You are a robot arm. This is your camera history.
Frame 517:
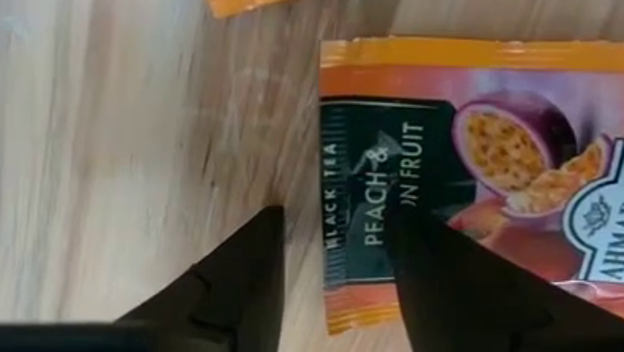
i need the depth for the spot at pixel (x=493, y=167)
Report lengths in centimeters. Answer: 8.6 centimetres
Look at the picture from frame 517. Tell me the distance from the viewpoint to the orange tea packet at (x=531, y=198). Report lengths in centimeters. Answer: 8.8 centimetres
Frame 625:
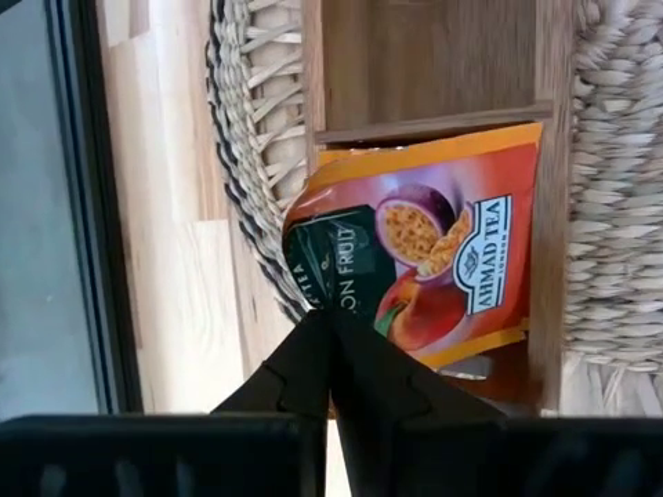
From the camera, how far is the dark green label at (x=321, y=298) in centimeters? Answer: 10.5 centimetres
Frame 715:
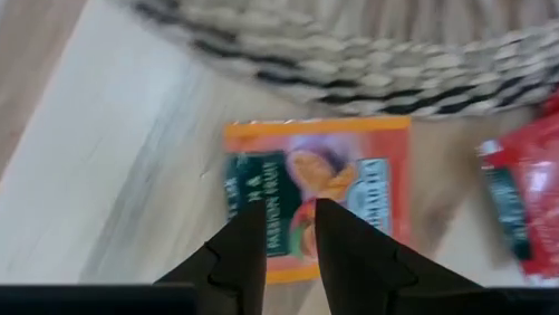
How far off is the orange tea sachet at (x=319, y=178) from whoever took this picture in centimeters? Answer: 14.7 centimetres
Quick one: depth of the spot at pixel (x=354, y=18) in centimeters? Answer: 14.4 centimetres
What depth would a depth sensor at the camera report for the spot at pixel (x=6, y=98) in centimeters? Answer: 13.1 centimetres
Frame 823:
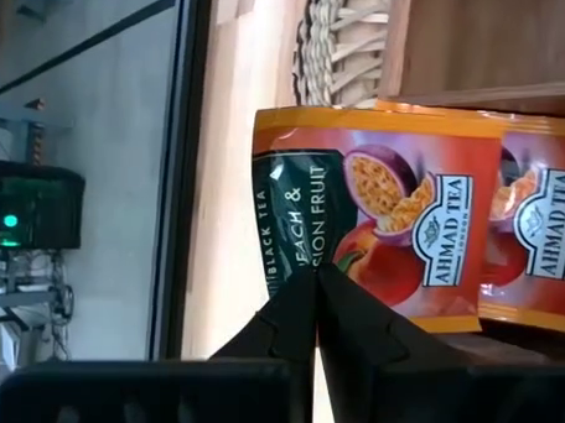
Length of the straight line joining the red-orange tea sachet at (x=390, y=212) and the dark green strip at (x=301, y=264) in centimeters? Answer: 2.8 centimetres
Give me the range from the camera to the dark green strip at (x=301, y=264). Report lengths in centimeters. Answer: 10.6 centimetres
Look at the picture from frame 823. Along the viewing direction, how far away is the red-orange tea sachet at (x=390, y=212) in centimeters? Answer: 10.9 centimetres
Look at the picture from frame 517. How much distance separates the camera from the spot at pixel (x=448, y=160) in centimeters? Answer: 8.6 centimetres
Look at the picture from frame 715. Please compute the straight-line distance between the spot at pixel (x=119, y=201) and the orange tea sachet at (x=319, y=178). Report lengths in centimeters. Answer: 8.0 centimetres
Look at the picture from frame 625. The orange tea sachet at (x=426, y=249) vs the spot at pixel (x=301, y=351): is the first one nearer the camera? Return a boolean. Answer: false
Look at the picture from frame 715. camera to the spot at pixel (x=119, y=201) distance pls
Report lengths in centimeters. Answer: 13.9 centimetres
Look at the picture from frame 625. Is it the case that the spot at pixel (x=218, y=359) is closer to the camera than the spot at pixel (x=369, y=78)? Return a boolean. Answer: false
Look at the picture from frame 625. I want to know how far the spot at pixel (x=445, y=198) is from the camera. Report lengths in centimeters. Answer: 11.0 centimetres
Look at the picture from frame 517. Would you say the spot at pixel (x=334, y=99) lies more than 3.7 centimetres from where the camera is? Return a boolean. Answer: true
